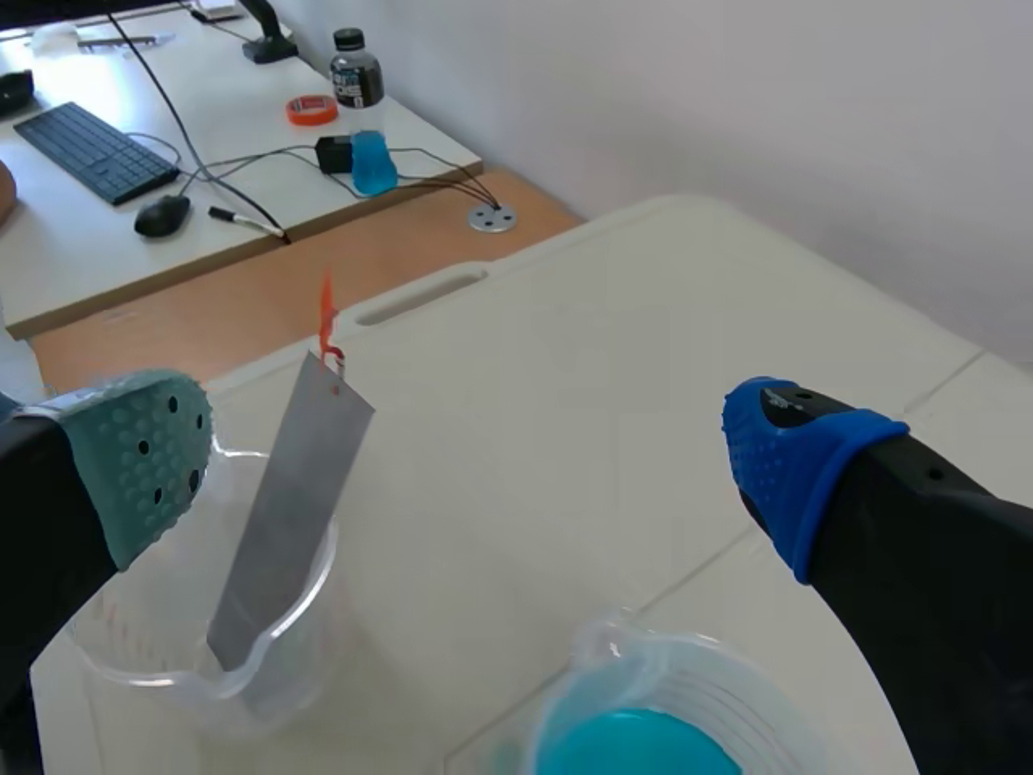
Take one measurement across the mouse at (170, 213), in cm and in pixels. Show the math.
Actual size ≈ 8.3 cm
Edges: (137, 231), (190, 203)
Size in the image = √((190 − 137)² + (231 − 203)²) = 60 px
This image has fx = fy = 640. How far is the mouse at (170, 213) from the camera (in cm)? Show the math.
Distance from the camera = focal length × actual size ÷ size in the image = 640 × 8.3 ÷ 60 = 88.5 cm
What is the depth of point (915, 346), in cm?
40.9
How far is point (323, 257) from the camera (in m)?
0.863
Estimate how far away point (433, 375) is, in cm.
39.9
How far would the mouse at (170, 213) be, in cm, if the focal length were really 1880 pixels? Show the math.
Distance from the camera = focal length × actual size ÷ size in the image = 1880 × 8.3 ÷ 60 = 260.1 cm
